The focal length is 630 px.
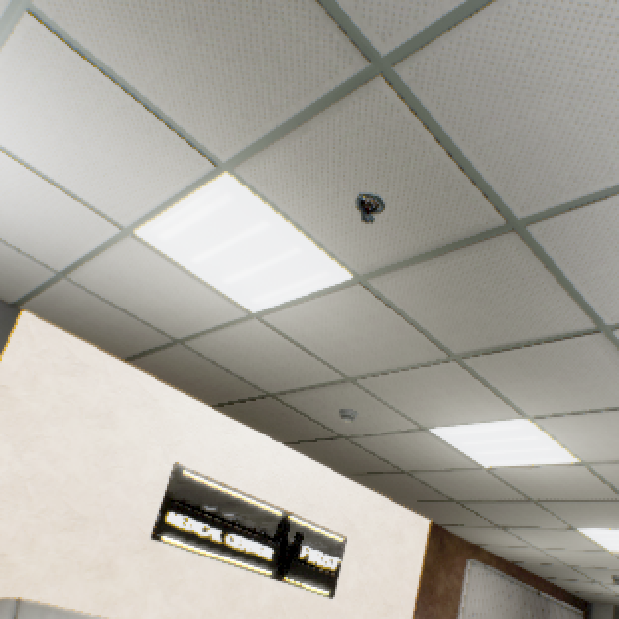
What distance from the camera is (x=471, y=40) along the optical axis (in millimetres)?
2398

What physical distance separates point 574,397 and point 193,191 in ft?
9.40

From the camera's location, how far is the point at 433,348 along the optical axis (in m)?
4.26

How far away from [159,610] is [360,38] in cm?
503

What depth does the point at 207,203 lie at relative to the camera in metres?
3.55

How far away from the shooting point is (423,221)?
323cm

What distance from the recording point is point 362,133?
2.87 meters

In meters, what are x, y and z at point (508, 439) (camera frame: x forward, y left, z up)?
(5.26, -1.71, -1.12)

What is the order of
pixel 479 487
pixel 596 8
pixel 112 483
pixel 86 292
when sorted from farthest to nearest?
pixel 479 487 → pixel 112 483 → pixel 86 292 → pixel 596 8

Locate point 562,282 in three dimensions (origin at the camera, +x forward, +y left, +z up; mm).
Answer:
(3371, -1326, 116)

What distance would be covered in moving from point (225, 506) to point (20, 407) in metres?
2.15

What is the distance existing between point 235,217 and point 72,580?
11.5 feet

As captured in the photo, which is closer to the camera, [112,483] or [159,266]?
[159,266]

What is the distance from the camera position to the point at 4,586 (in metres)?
4.74

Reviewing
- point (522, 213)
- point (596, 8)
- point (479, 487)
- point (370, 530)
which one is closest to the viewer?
point (596, 8)

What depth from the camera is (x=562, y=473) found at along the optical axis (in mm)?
5630

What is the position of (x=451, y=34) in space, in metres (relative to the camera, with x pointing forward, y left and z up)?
(2.40, -0.49, 0.91)

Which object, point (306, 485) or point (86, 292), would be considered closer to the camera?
point (86, 292)

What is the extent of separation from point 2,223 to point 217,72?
2.18m

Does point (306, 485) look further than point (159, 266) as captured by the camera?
Yes

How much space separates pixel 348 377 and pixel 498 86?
288 centimetres

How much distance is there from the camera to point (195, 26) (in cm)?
265

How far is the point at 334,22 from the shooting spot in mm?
2484
